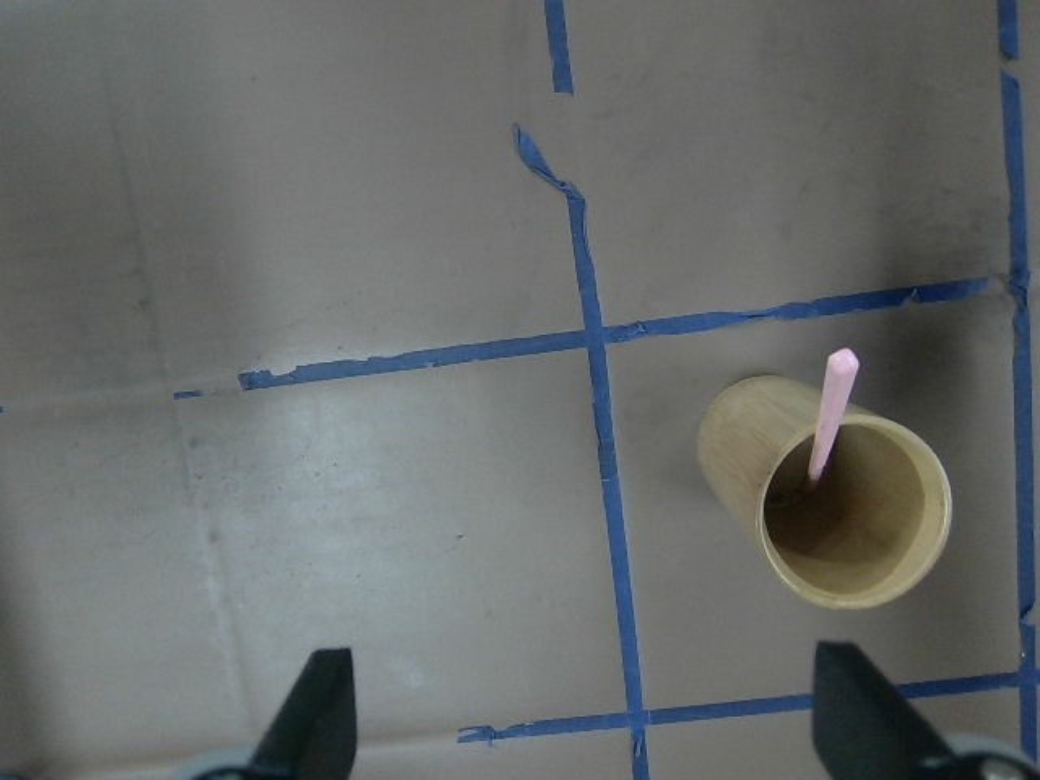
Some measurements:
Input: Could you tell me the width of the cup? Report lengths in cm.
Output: 7.5 cm
